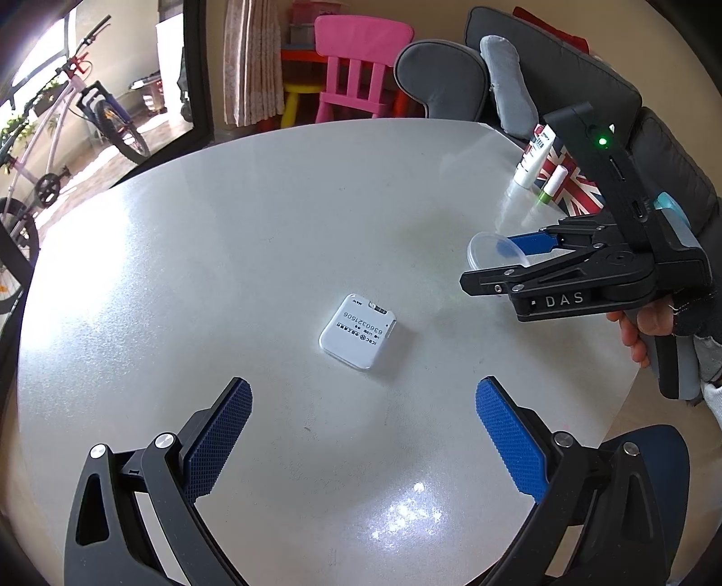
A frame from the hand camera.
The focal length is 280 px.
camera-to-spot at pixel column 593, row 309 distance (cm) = 10.2
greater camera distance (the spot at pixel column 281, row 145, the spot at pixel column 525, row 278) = spot at pixel column 281, row 145
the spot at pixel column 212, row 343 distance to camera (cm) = 17.1
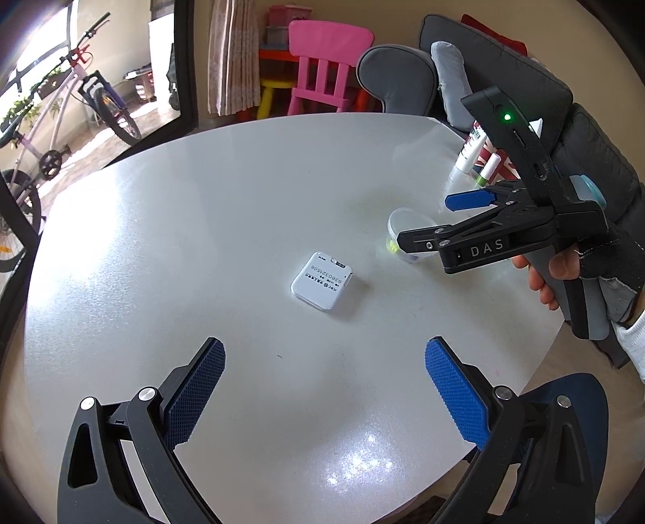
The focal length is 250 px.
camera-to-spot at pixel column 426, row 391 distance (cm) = 17.5
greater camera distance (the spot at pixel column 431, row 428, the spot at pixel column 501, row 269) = spot at pixel column 501, row 269
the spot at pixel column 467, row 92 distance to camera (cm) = 45.1
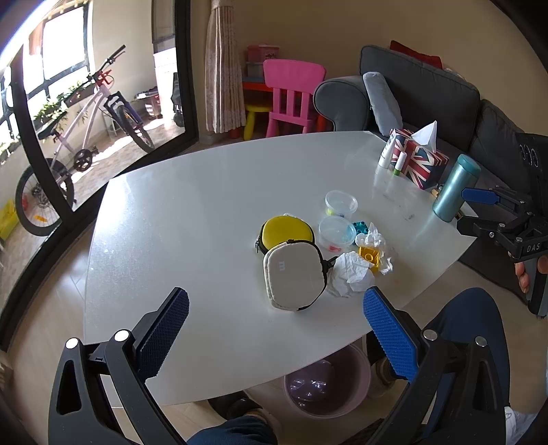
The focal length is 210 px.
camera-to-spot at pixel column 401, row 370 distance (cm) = 6.1
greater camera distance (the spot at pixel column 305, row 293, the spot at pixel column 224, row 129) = spot at pixel column 224, row 129
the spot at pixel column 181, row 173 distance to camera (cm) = 44.4
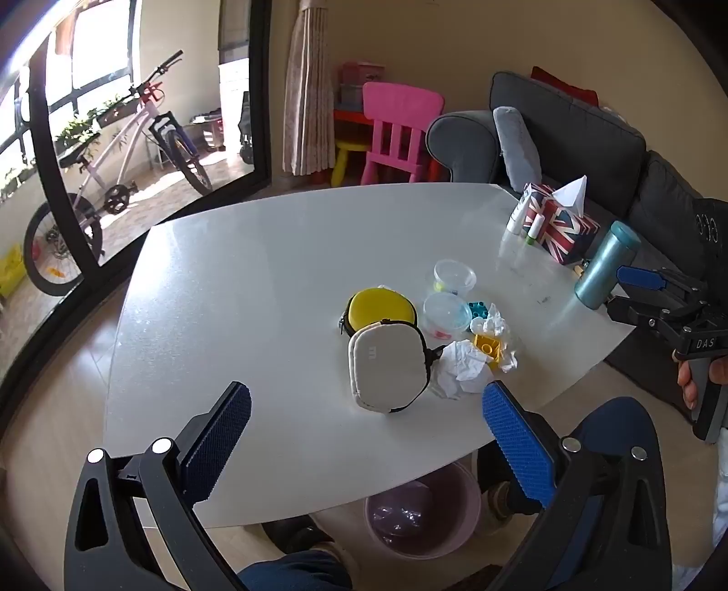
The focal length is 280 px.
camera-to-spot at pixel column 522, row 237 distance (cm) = 50.7
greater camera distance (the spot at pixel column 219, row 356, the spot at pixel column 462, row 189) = spot at pixel column 462, row 189
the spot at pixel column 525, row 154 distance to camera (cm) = 61.6
